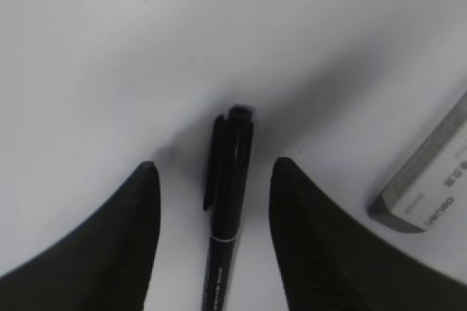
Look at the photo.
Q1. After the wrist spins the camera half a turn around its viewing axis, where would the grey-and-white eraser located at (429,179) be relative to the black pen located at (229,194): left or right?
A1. left

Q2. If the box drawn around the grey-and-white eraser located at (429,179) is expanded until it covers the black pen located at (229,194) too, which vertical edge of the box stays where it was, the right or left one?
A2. right

